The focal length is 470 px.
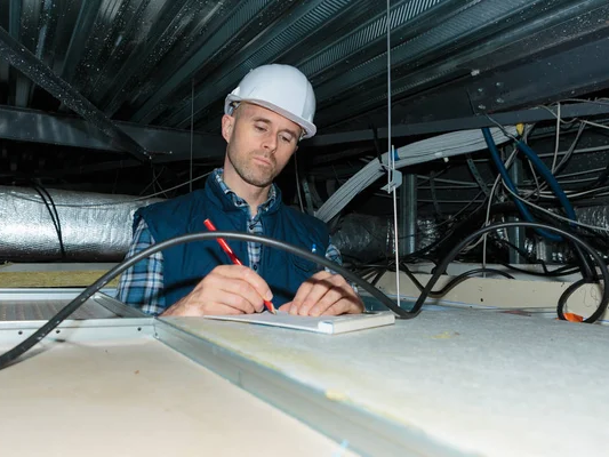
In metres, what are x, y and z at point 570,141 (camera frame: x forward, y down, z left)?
(1.79, -0.34, -1.03)

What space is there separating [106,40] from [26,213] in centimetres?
105

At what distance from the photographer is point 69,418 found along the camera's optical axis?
326 mm

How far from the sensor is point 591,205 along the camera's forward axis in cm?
194

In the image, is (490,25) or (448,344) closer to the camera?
(448,344)

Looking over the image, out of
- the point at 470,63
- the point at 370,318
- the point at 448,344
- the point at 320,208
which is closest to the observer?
the point at 448,344

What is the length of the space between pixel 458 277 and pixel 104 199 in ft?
5.14

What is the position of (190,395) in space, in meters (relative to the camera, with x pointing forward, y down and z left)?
(0.37, 0.13, 0.09)

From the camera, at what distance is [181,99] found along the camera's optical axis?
1.69m

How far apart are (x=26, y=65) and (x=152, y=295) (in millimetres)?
638

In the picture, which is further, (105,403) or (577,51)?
(577,51)

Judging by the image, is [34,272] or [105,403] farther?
[34,272]

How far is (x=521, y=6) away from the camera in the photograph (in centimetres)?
103

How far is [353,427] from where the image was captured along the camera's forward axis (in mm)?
283

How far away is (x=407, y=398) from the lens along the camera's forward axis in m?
0.29

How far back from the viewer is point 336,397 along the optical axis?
0.96 feet

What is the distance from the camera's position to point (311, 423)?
0.31m

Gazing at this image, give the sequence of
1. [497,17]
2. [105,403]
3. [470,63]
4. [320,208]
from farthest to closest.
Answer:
[320,208] → [470,63] → [497,17] → [105,403]

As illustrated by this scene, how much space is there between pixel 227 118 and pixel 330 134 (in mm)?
489

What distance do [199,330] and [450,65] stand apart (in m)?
1.11

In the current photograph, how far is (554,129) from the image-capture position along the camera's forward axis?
5.35 feet

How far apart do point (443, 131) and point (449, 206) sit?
0.97 m

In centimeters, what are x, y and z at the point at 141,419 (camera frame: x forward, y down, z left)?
(32, 13, 11)
